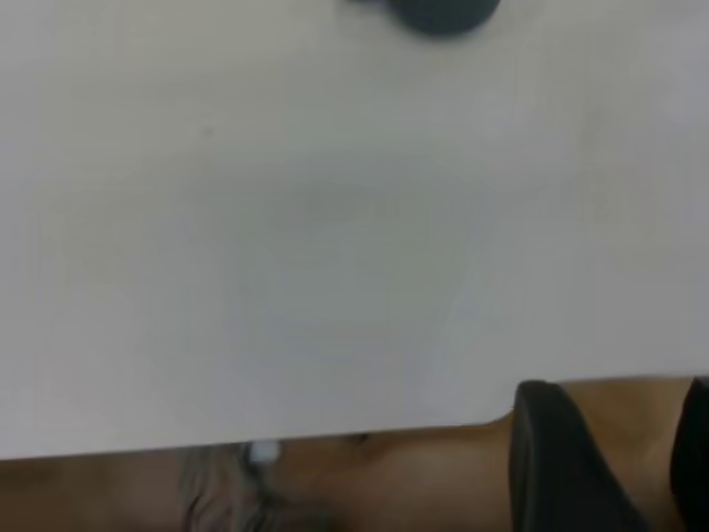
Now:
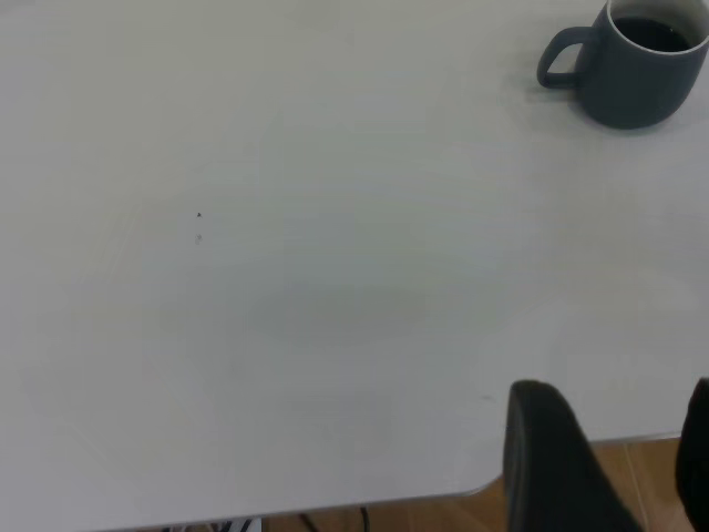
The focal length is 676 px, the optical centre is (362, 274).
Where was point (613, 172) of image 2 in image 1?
[652, 92]
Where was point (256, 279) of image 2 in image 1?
[271, 205]
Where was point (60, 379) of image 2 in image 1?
[76, 304]
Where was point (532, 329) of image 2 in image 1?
[555, 263]
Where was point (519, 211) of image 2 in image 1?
[548, 134]
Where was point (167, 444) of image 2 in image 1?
[186, 372]
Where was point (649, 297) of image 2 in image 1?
[679, 231]
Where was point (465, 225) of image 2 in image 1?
[491, 150]
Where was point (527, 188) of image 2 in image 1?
[559, 110]
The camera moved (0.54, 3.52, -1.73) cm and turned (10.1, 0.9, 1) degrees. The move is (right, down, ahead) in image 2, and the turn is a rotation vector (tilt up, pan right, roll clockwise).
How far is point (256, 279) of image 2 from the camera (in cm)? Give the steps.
Same point in image 1: (271, 205)
Lens distortion: small
With the camera's turn undone = (271, 205) rotated by (-10.1, -0.9, -1) degrees = (260, 326)
Disparity in y = 326 - 279 = 47 px
Pixels from centre = 326 - 274 = 52 px
Depth = (focal length × move down - pixels from centre × move ahead) / disparity = (676 × 3.52 - 52 × (-1.73)) / 47 = (2379.52 - (-89.96)) / 47 = 2469.48 / 47 = 52.5 cm
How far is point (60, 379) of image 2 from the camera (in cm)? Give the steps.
Same point in image 1: (76, 304)
Lens distortion: small
With the camera's turn undone = (76, 304) rotated by (-10.1, -0.9, -1) degrees = (58, 432)
Disparity in y = 432 - 379 = 53 px
Pixels from centre = 432 - 274 = 158 px
Depth = (focal length × move down - pixels from centre × move ahead) / disparity = (676 × 3.52 - 158 × (-1.73)) / 53 = (2379.52 - (-273.34)) / 53 = 2652.86 / 53 = 50.1 cm
